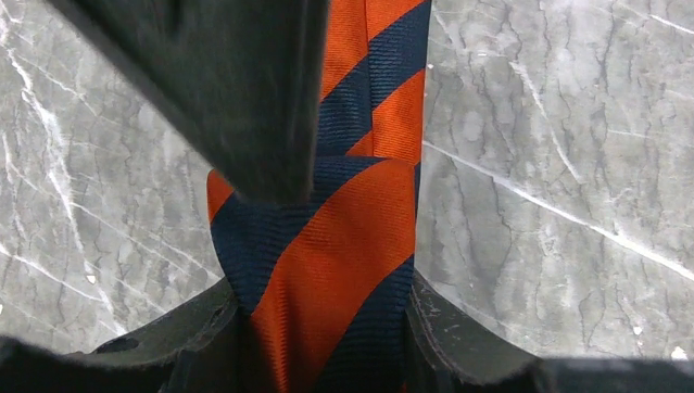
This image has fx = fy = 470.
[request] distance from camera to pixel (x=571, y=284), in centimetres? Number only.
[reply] 14.8
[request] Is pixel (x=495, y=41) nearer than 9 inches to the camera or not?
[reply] Yes
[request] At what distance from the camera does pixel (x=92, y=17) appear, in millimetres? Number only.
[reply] 67
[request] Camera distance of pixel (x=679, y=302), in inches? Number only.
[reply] 5.7
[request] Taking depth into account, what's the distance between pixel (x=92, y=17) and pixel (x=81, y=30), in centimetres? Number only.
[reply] 0.4
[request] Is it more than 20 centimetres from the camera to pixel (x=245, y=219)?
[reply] No
